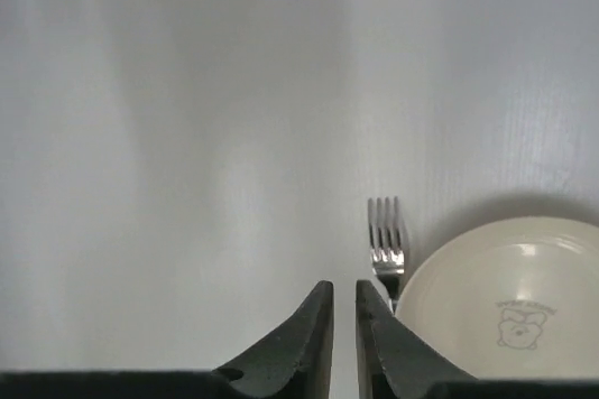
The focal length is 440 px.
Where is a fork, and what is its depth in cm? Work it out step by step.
Pixel: (383, 211)
Opposite edges: (370, 256), (404, 254)
Span in pixels = sqrt((404 - 370)**2 + (256 - 254)**2) = 34 px
True span ~ 2.6 cm
Depth = focal length * true span / span in pixels = 440 * 2.6 / 34 = 33.6 cm
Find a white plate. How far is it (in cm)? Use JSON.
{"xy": [525, 296], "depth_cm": 33.8}
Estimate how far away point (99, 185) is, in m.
0.361
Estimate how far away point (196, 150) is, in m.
0.337
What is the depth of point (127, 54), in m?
0.318
